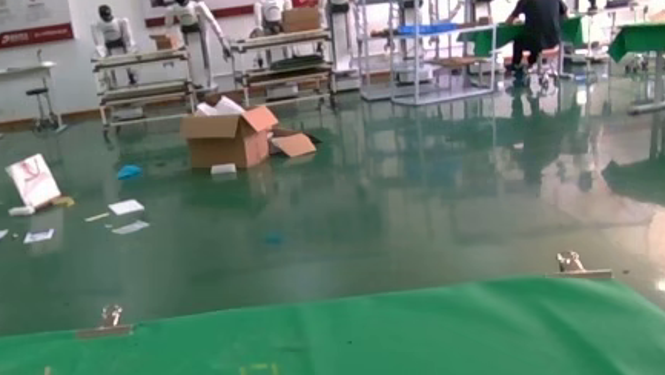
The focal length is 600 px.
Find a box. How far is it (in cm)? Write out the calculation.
Position in the image: (221, 139)
Edge pixels: (187, 145), (267, 135)
Apparent span = √((267 − 187)² + (145 − 135)²) = 81 px
Real span ≈ 58.8 cm
Distance = focal length × real span / apparent span = 600 × 58.8 / 81 = 435.6 cm
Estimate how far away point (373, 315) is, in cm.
71.2
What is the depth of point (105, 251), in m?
3.385
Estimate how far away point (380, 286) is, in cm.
266.6
